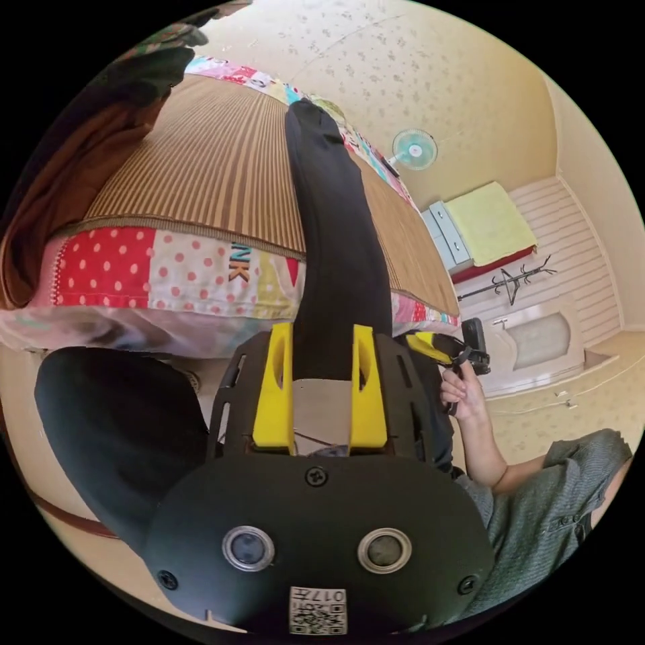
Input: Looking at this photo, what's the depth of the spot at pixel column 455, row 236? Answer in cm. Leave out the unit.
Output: 242.8
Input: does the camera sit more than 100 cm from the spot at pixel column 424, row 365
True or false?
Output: false
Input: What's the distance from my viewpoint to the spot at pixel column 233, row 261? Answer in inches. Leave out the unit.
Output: 10.4
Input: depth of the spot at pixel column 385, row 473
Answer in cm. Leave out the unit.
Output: 4.7
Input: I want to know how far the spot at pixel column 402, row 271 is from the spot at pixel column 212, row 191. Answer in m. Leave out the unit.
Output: 0.707
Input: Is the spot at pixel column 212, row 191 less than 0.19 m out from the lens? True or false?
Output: false
